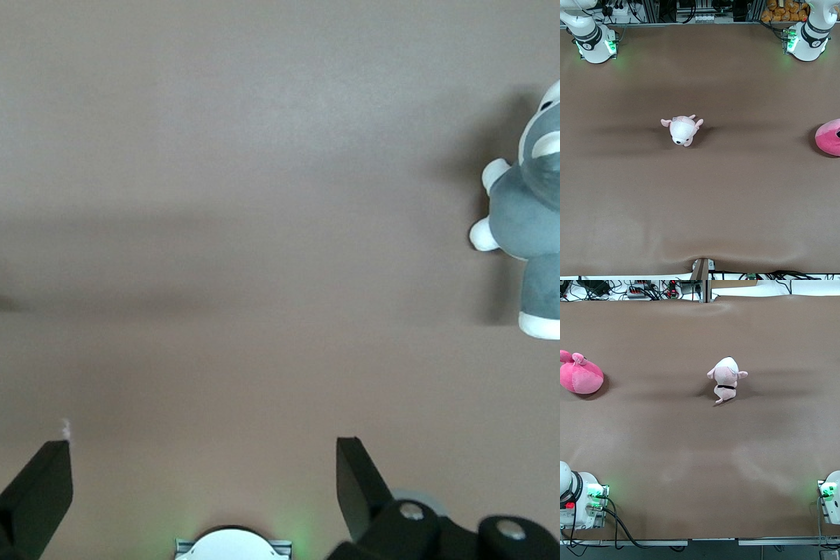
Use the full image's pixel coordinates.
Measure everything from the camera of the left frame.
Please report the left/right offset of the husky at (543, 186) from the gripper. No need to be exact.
right 12 inches

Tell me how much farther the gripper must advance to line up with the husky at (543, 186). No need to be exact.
11 inches

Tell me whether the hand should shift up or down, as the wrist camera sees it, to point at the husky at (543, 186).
up

